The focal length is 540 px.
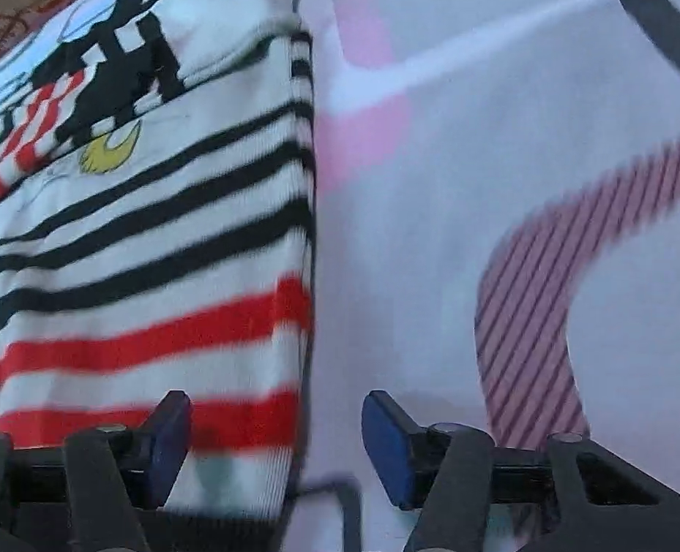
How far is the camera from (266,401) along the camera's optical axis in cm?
17.3

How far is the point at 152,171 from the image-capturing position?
0.911 ft

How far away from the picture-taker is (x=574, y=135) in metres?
0.185

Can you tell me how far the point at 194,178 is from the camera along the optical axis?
0.256 metres

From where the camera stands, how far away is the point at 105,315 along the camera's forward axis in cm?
23.0

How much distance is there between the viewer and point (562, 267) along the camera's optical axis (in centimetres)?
16.2

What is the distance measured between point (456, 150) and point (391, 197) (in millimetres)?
32

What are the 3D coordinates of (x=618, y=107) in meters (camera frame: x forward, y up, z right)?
(0.182, 0.063, 0.108)

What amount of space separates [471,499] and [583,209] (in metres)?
0.125

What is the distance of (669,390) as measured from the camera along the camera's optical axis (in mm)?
128

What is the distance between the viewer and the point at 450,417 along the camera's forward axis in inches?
5.97

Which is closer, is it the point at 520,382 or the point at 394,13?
the point at 520,382

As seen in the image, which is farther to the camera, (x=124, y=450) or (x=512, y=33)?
(x=512, y=33)

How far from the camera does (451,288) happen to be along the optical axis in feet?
0.572

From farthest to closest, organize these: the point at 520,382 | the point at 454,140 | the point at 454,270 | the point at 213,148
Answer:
the point at 213,148, the point at 454,140, the point at 454,270, the point at 520,382

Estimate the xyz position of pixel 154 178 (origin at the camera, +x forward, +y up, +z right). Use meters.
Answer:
(0.273, 0.052, -0.097)

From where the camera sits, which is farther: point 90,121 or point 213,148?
point 90,121

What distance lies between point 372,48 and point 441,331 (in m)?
0.166

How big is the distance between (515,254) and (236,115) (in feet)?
0.551

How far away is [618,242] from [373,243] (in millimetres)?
86

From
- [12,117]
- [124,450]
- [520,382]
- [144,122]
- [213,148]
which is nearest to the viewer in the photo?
[124,450]

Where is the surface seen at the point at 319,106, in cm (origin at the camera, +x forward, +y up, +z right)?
(25.4, 8.1, -0.9)

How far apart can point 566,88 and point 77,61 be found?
454mm
